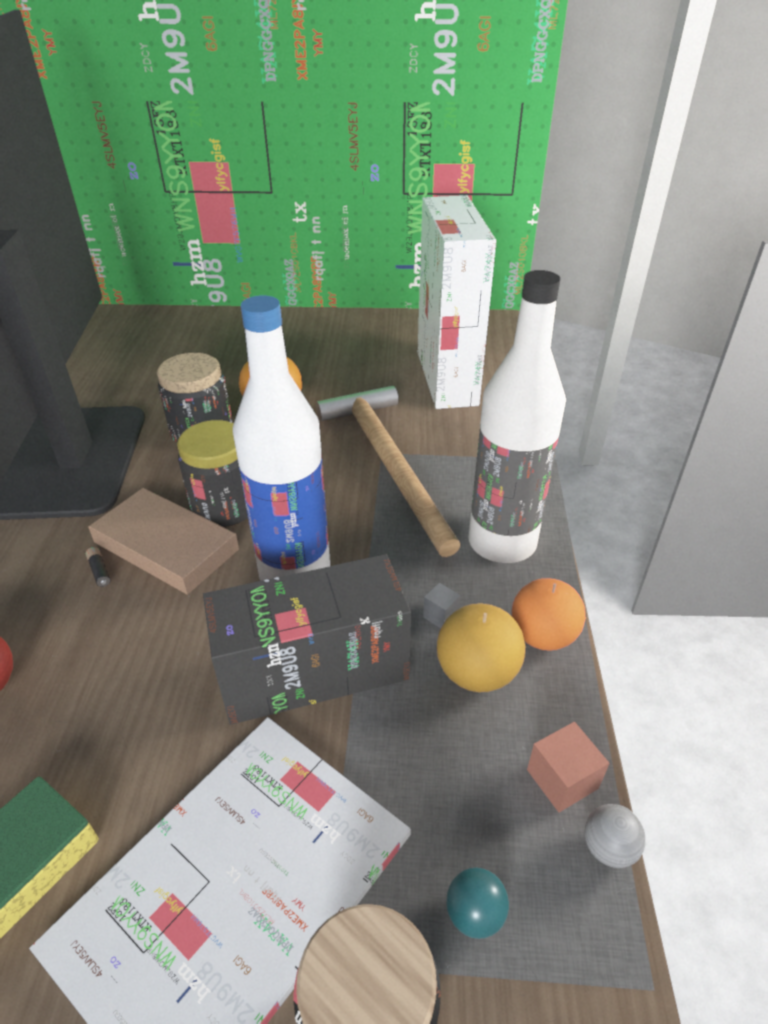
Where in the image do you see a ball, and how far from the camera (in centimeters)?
(477, 903), 46.4 centimeters

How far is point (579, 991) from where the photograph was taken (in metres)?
0.463

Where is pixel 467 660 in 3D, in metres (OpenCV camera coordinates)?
(0.070, 0.125, 0.592)

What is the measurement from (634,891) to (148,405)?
2.688ft

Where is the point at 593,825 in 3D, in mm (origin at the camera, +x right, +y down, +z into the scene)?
(152, 228, 510)

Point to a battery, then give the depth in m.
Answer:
[98,567], 0.732 m

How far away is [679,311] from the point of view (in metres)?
2.651

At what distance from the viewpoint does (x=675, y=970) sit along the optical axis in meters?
1.171

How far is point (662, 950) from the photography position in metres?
0.480

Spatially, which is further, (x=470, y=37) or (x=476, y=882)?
(x=470, y=37)

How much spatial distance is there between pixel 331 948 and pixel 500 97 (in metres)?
1.042

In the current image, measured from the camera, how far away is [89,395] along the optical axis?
1006 mm

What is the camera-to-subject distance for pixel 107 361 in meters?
1.077

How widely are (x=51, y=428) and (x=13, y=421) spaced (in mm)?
72

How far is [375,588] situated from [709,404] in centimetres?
99.4

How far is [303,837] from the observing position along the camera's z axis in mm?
527

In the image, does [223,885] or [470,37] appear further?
[470,37]

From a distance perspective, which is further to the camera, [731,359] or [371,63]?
[731,359]

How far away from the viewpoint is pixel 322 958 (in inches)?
14.66
